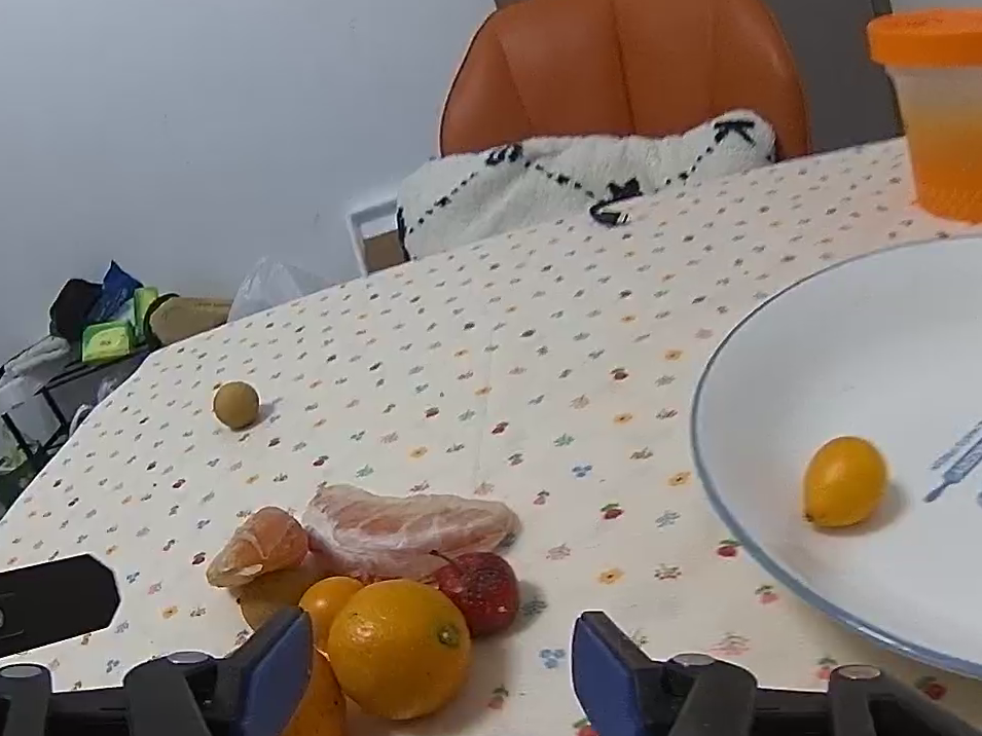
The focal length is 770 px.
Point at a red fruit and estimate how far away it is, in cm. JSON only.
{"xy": [480, 589], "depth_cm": 22.3}
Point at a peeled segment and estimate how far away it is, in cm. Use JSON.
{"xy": [260, 548], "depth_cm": 24.3}
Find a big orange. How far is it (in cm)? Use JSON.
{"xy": [397, 648], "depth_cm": 19.7}
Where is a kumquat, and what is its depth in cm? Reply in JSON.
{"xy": [844, 480], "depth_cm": 19.1}
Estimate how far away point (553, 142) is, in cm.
84.8
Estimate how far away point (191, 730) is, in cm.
7.7
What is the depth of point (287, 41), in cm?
156.5
